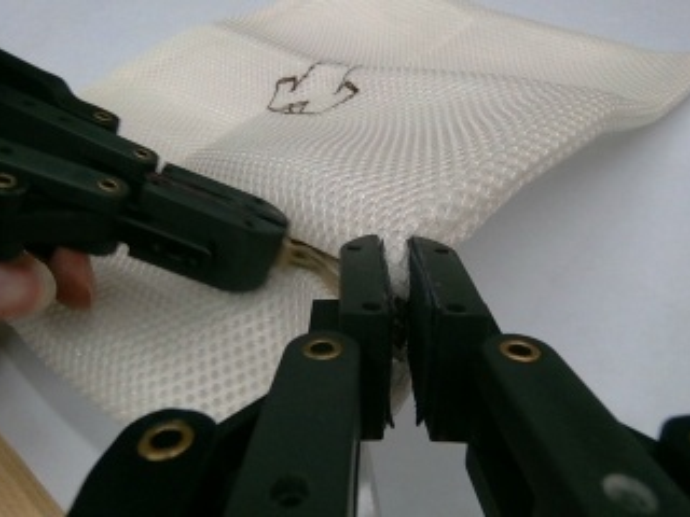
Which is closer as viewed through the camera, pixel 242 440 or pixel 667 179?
pixel 242 440

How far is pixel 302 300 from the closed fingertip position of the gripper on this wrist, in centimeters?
3.6

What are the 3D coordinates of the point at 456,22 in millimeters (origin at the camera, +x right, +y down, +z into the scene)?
(77, -164, 322)

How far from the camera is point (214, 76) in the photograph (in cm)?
29.6

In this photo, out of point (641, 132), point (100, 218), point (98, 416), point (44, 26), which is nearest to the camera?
point (100, 218)

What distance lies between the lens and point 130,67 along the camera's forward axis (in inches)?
12.36

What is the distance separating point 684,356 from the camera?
0.17 m

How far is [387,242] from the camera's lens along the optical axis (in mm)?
121

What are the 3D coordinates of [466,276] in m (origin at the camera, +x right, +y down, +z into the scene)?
(0.023, 0.003, 0.088)

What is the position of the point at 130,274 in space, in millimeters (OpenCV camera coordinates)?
(-82, 6, 181)

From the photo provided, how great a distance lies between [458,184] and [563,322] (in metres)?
0.08

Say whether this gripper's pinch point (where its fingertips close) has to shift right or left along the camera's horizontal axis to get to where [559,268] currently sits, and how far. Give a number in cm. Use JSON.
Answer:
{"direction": "right", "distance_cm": 8.0}

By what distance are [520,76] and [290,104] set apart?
141 mm

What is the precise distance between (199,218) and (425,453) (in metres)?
0.10

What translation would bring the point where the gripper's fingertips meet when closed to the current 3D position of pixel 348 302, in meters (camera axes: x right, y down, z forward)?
(-0.010, 0.001, -0.031)

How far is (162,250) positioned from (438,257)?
8.1cm

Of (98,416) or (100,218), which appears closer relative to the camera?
(100,218)

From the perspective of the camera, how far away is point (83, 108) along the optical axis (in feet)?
0.50

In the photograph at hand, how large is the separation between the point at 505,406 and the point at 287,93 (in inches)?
9.57

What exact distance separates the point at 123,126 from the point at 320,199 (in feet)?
0.60

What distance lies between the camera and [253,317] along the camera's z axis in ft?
0.47

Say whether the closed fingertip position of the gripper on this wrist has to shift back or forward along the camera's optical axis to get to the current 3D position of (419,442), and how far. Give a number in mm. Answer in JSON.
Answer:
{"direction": "forward", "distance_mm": 44}

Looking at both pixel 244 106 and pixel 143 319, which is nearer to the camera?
pixel 143 319

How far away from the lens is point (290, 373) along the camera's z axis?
0.216ft

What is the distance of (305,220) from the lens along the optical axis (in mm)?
145

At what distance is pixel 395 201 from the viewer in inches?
5.23

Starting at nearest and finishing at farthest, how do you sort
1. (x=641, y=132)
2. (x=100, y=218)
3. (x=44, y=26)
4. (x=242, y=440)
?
(x=242, y=440), (x=100, y=218), (x=641, y=132), (x=44, y=26)
